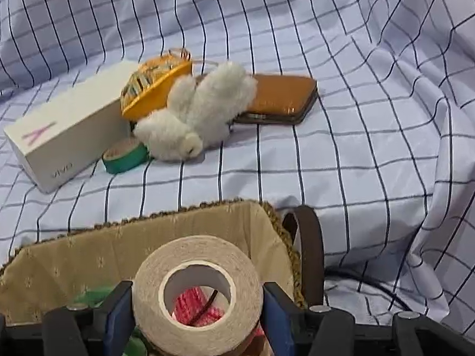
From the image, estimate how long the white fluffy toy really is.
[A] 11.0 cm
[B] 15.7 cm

[A]

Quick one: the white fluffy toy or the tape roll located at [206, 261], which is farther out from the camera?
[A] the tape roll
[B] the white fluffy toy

[B]

